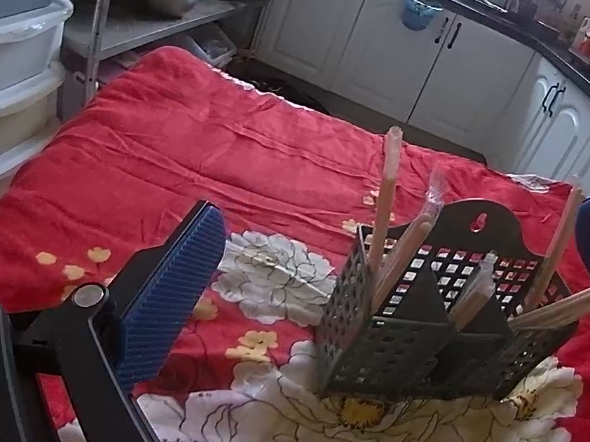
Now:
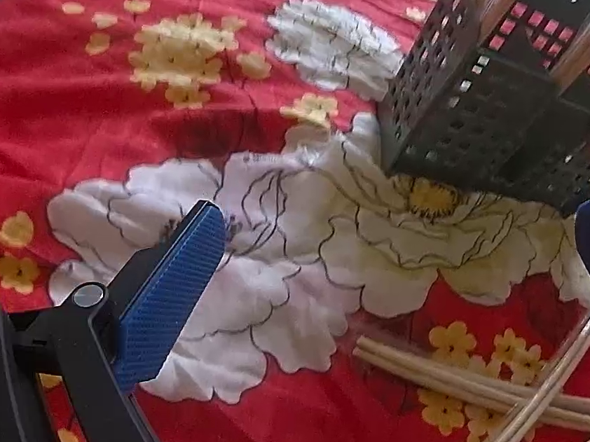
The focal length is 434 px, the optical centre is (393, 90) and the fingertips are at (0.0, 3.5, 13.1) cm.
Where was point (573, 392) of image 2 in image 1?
out of view
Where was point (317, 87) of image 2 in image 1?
[259, 322]
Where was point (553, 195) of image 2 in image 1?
[485, 385]
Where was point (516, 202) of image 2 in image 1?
[442, 402]
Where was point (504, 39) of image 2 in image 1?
[407, 287]
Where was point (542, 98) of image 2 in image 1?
[443, 336]
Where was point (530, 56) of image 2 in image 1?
[430, 301]
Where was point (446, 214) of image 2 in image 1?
[374, 424]
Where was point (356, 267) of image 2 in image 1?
out of view
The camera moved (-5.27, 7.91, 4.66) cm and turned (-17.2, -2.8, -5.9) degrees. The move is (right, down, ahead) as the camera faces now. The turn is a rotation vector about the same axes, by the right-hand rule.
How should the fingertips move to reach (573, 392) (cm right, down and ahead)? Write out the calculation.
Match in image 1: out of view, so can't triangulate
Estimated depth: about 19.9 cm
Right of the camera: about 11.0 cm
Down from the camera: about 18.4 cm
Offset = (right, down, depth) - fingertips = (11.0, 18.4, 19.9) - (0.0, 3.5, 13.1) = (11.0, 14.9, 6.8) cm
Would the fingertips close on that exact spot? no
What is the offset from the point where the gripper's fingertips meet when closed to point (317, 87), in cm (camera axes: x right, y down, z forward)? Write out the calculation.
Match in image 1: (259, 322)
Lens distortion: too large to triangulate
Estimated depth: about 29.3 cm
Right of the camera = (x - centre x) * depth / focal length = (317 - 393) * 29.3 / 434 = -5.1 cm
Down from the camera = (y - centre y) * depth / focal length = (87 - 90) * 29.3 / 434 = -0.2 cm
Offset = (right, down, depth) - fingertips = (-5.1, -0.2, 29.3) - (0.0, 3.5, 13.1) = (-5.1, -3.7, 16.2) cm
Would the fingertips close on that exact spot? no
